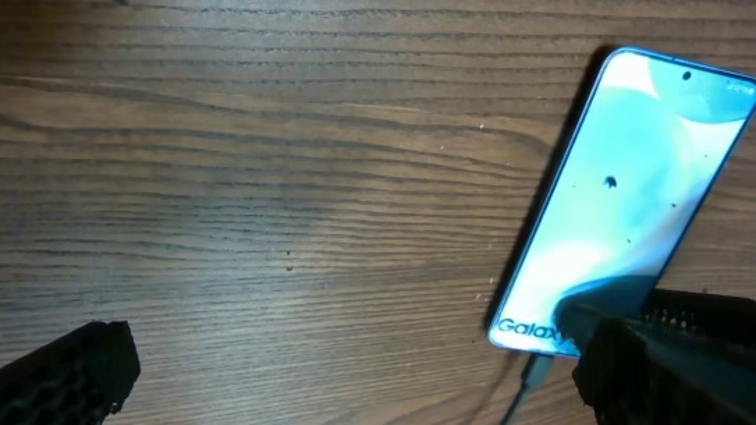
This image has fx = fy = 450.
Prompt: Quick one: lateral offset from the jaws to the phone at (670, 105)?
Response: It comes to 14.5 cm to the right.

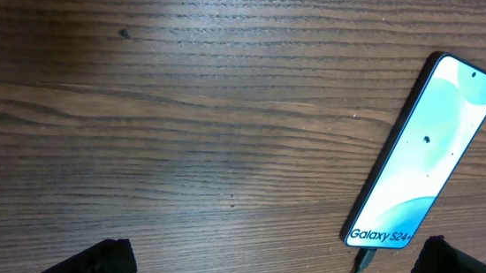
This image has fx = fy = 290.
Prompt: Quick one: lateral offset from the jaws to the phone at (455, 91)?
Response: It comes to 13.4 cm to the right.

